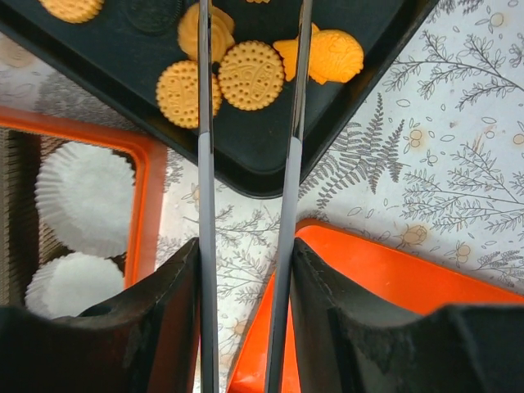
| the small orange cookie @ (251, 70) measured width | 1.9 inches |
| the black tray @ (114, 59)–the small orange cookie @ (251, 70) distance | 4.2 inches |
